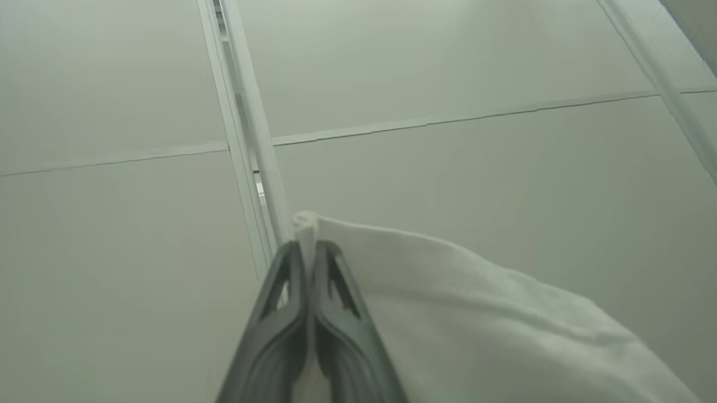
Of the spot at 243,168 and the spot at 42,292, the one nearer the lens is the spot at 42,292.
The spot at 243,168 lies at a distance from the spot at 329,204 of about 167 millimetres.
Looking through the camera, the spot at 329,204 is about 744 millimetres away.
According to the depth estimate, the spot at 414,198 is 796 millimetres from the camera.
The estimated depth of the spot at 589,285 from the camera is 809 millimetres.
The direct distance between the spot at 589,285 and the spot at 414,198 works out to 364 millimetres.
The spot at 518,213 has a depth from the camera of 834 millimetres.
